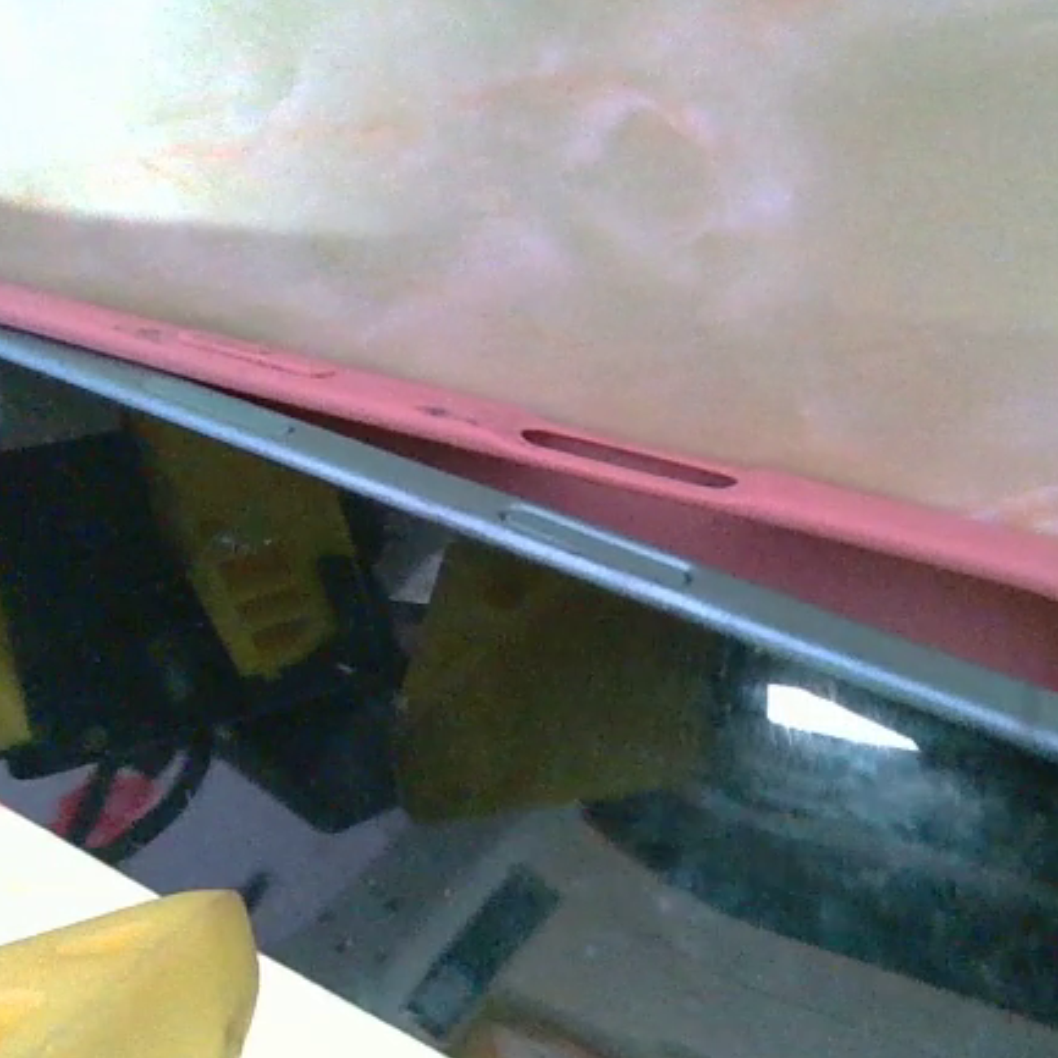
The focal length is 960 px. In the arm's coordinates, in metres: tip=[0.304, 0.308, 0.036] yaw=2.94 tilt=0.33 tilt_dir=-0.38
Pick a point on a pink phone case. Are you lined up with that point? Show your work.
Pink phone case: at (1000, 597)
Spot straight below the gripper: (705, 795)
Error right in the image ~ 0.029 m
Error up in the image ~ 0.031 m
Image right, in the arm's axes = (cos(yaw), sin(yaw)) = (cos(2.94), sin(2.94)) = (-0.980, 0.200)
Image up, in the arm's axes = (-sin(yaw), cos(yaw)) = (-0.200, -0.980)
Move = error right * image right + error up * image up = 0.029 * (-0.980, 0.200) + 0.031 * (-0.200, -0.980) = (-0.035, -0.025) m
Target = tip + move = (0.304, 0.308) + (-0.035, -0.025) = (0.269, 0.283) m
Distance to move = sqrt((-0.035)**2 + (-0.025)**2) = 0.043 m
Lined up (within 0.02 m)? 0.043 >= 0.02, so no
